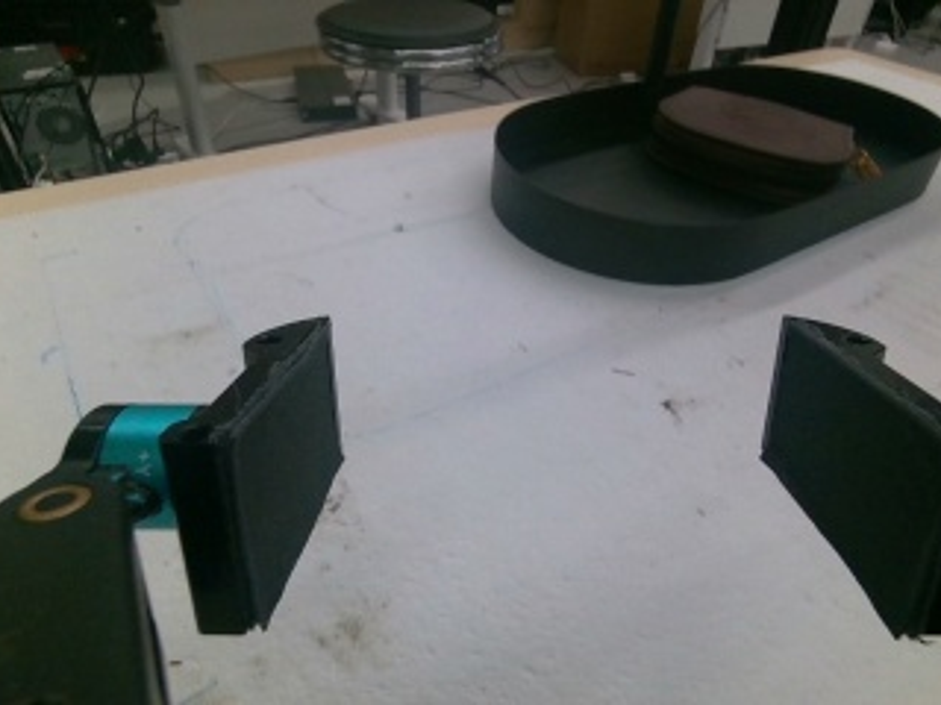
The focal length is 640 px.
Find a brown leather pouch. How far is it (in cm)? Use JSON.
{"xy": [751, 145], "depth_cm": 33.2}
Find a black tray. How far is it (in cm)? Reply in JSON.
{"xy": [554, 165], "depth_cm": 36.3}
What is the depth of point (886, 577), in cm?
8.0
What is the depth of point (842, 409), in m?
0.090
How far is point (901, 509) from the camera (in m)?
0.078
